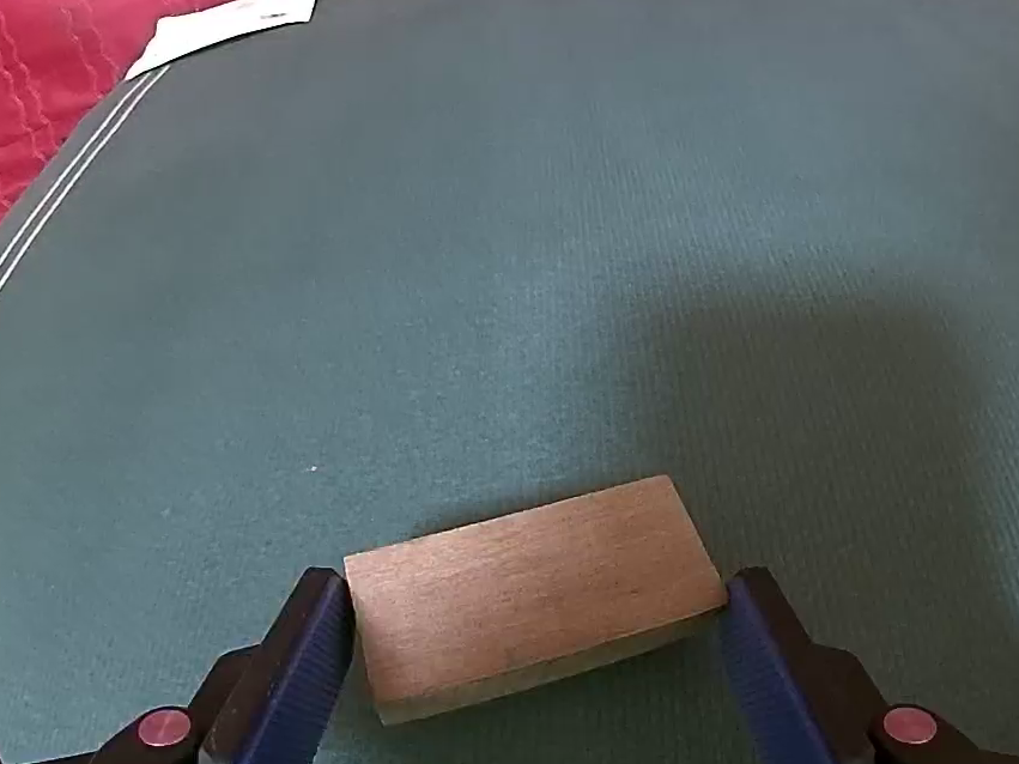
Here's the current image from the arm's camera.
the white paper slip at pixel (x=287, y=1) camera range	46.7 cm.
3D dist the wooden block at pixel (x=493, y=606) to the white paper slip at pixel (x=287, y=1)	50.8 cm.
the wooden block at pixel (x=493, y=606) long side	5.8 cm.
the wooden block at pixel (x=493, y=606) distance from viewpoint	11.4 cm.
